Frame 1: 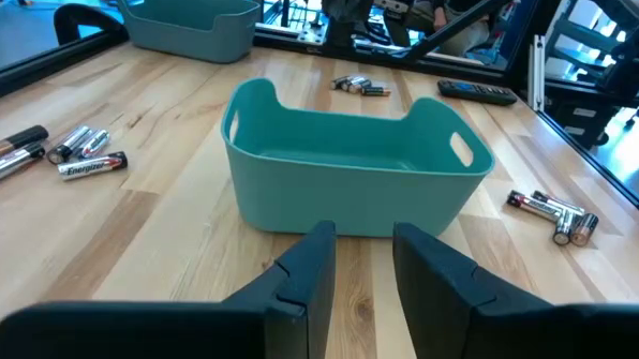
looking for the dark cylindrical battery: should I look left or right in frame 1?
left
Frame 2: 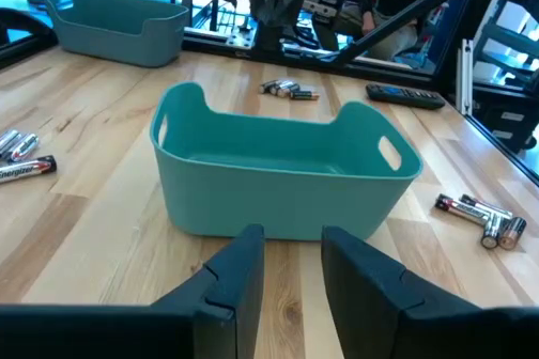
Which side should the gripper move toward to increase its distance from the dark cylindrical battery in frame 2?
right
